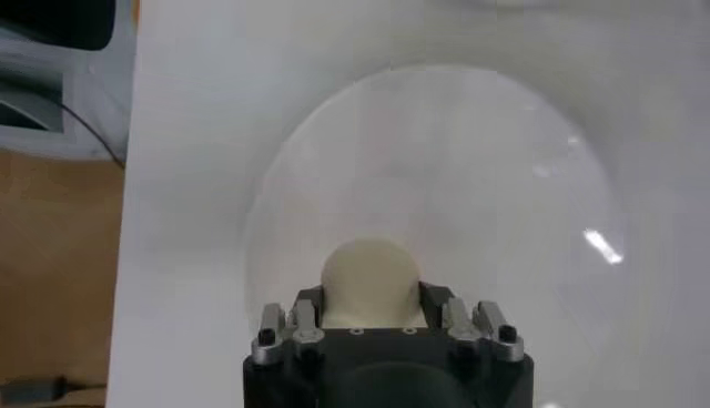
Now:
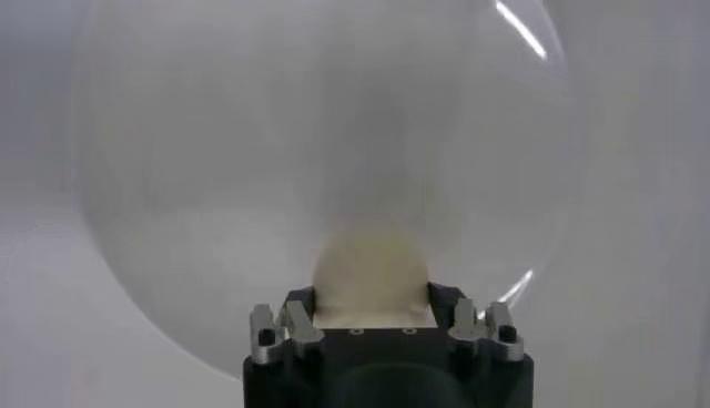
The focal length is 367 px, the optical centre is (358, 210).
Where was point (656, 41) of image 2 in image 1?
[692, 193]
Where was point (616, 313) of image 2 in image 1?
out of view
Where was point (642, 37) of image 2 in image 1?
[681, 189]
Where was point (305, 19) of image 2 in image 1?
[422, 169]
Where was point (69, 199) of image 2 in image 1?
[233, 287]
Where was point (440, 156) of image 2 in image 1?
[512, 276]
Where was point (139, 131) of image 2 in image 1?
[293, 243]
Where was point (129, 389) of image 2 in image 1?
out of view
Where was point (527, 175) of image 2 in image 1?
[581, 297]
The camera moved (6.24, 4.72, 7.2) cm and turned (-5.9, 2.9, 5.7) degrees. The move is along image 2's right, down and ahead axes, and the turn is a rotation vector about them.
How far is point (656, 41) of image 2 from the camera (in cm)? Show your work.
In image 1: (692, 193)
Lens distortion: small
Without the rotation = (692, 193) rotated by (5.9, -2.9, -5.7) degrees = (659, 125)
Disparity in y = 125 - 41 = 84 px
Pixels from centre = 125 - 210 = -85 px
Depth = (focal length · move down - pixels from centre · move ahead) / disparity = (367 · 4.72 - (-85) · 7.2) / 84 = (1732.24 - (-612)) / 84 = 2344.24 / 84 = 27.9 cm
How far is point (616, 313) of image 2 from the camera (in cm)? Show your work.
In image 1: out of view, so can't triangulate
Estimated depth ≈ 29.9 cm
